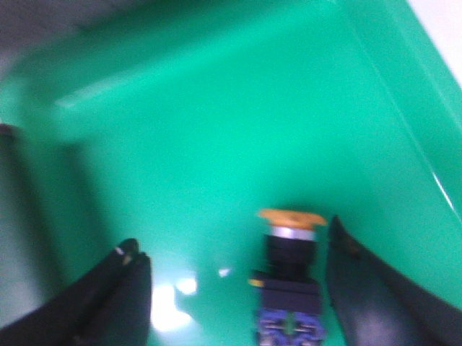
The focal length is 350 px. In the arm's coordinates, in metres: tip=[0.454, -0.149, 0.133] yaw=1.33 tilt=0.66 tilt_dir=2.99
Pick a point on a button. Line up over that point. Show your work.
Button: at (289, 270)
Where the gripper would land: (249, 268)
Error right in the image ≈ 0.022 m
Error up in the image ≈ -0.002 m
Image right, in the arm's axes = (cos(yaw), sin(yaw)) = (cos(1.33), sin(1.33)) = (0.238, 0.971)
Image up, in the arm's axes = (-sin(yaw), cos(yaw)) = (-0.971, 0.238)
Move = error right * image right + error up * image up = 0.022 * (0.238, 0.971) + (-0.002) * (-0.971, 0.238) = (0.007, 0.021) m
Target = tip + move = (0.454, -0.149) + (0.007, 0.021) = (0.461, -0.128) m
Distance to move = sqrt(0.007^2 + 0.021^2) = 0.022 m
Lined up to begin with (within 0.02 m)? 0.022 >= 0.02, so no
